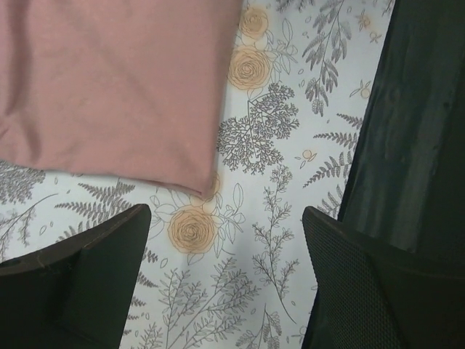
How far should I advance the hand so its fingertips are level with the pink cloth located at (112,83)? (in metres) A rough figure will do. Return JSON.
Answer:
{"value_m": 0.13}
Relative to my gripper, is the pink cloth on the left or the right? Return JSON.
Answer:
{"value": "left"}
